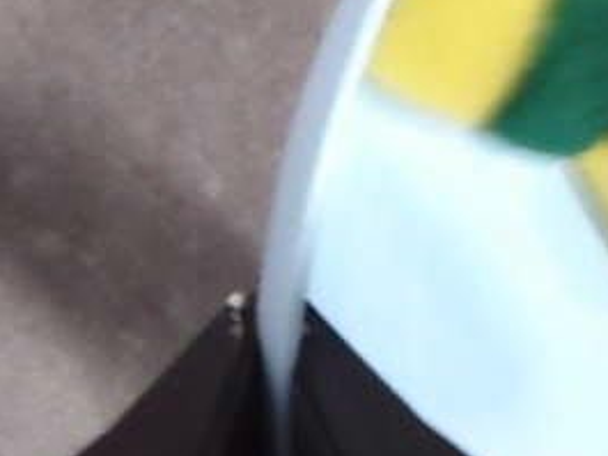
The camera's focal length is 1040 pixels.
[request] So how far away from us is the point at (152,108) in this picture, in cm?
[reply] The depth is 32.1 cm.
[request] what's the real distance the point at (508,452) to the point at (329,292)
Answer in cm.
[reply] It's about 4.4 cm.
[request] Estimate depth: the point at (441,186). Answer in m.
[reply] 0.161 m from the camera.
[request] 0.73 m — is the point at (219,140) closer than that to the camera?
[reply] Yes
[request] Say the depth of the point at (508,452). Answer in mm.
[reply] It's 169 mm away.
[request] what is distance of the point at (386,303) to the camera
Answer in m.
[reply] 0.154 m.
